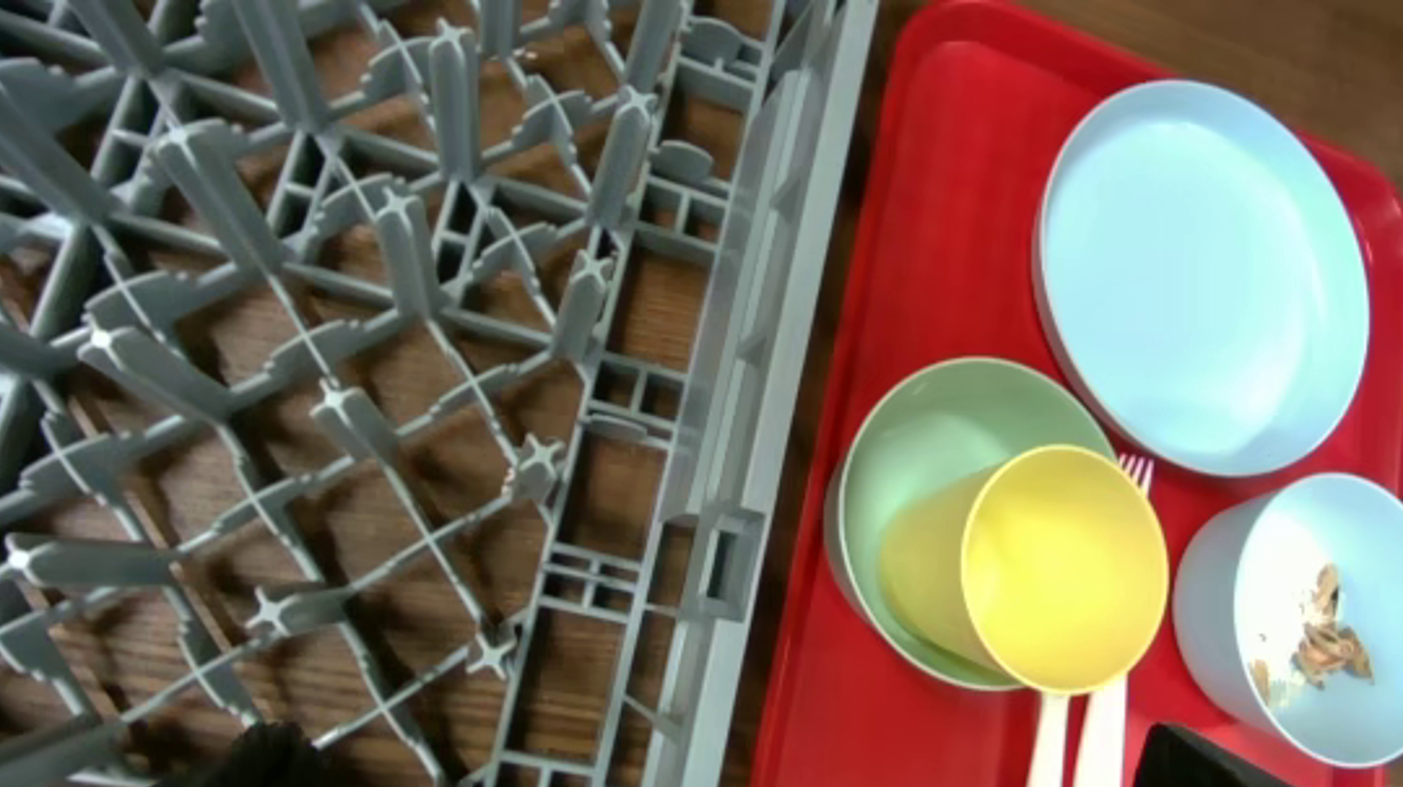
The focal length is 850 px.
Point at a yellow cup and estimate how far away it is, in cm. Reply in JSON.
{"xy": [1027, 554], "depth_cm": 32.0}
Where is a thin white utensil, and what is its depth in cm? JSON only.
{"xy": [1097, 783], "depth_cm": 34.6}
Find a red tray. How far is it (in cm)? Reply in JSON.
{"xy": [895, 751], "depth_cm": 33.3}
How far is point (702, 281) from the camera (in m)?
0.33
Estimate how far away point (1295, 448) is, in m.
0.38
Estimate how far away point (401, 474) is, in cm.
28.2
